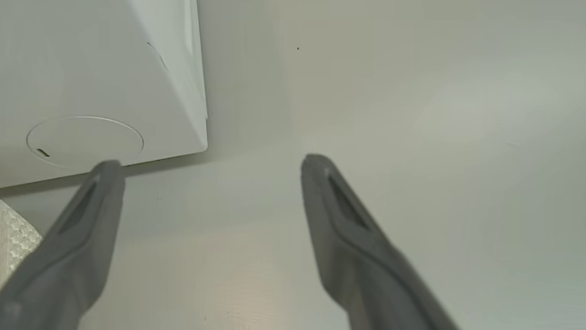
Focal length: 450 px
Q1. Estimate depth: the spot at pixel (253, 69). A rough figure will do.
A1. About 52 cm from the camera.

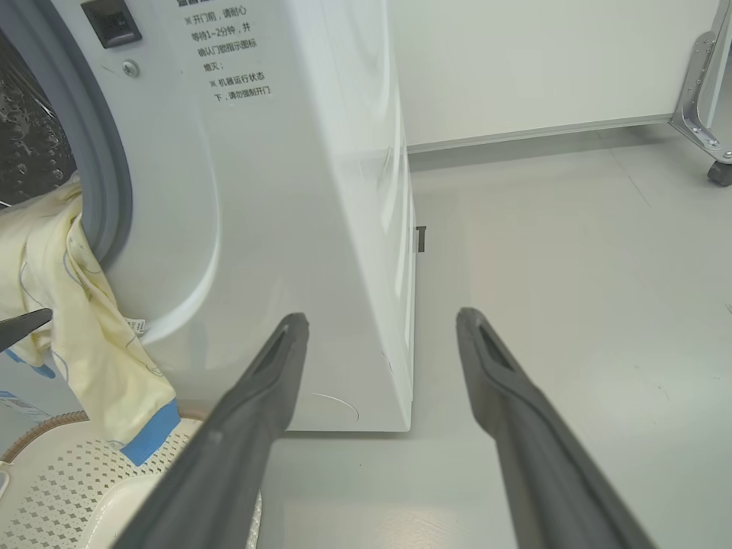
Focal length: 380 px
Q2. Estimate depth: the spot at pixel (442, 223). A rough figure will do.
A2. About 74 cm from the camera.

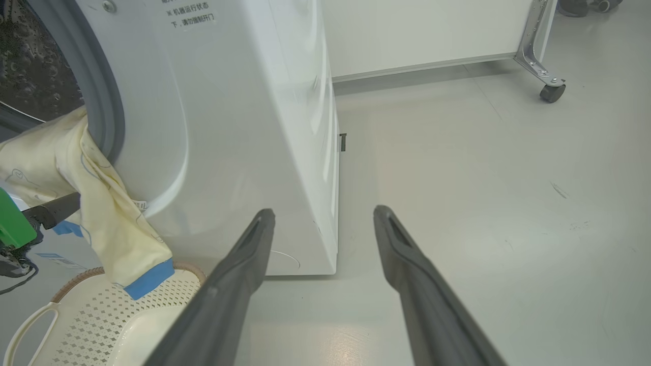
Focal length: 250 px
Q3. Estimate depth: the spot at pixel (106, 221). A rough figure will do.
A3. About 28 cm from the camera.

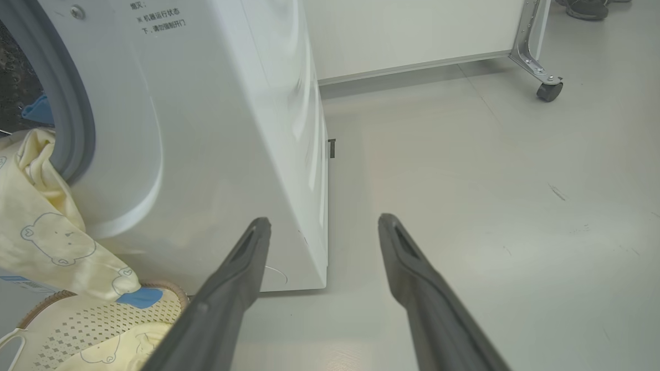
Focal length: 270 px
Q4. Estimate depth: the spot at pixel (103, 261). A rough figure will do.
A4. About 32 cm from the camera.

